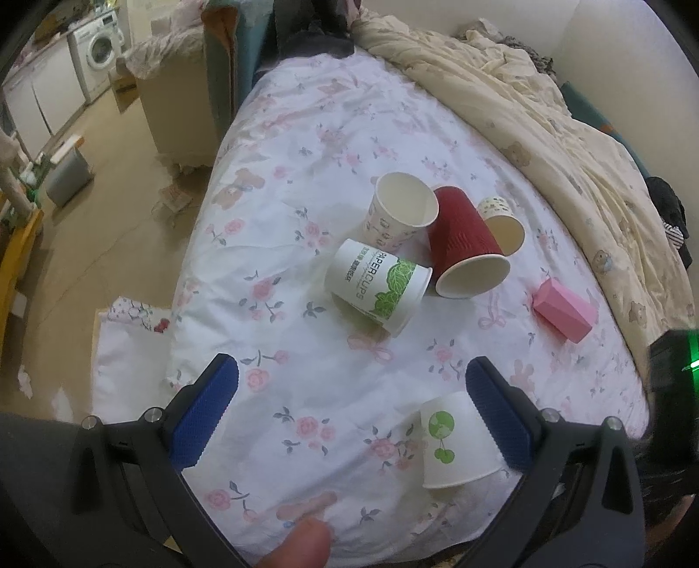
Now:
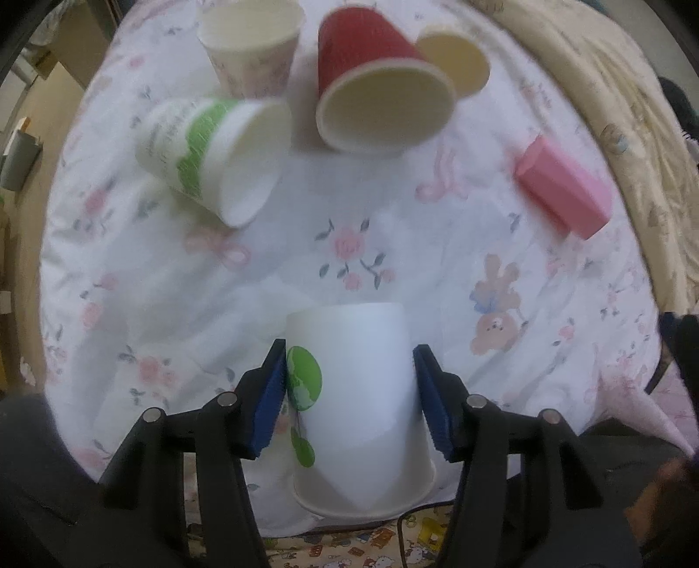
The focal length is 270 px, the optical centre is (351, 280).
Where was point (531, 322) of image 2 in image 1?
[541, 400]
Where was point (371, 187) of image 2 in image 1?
[455, 319]
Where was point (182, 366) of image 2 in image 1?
[339, 425]
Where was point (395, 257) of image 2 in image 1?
[468, 362]
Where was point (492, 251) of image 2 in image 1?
[518, 357]
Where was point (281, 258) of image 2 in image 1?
[409, 359]
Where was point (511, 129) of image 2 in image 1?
[530, 272]
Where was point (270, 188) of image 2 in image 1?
hidden
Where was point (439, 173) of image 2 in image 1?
[490, 310]
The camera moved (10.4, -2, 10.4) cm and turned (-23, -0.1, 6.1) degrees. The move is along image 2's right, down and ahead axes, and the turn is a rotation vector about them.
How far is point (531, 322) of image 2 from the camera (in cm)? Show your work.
In image 1: (541, 400)
Lens distortion: too large to triangulate
Depth ~ 19.0 cm
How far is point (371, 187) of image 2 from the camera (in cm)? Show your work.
In image 1: (455, 319)
Lens distortion: too large to triangulate
Depth ~ 18.0 cm
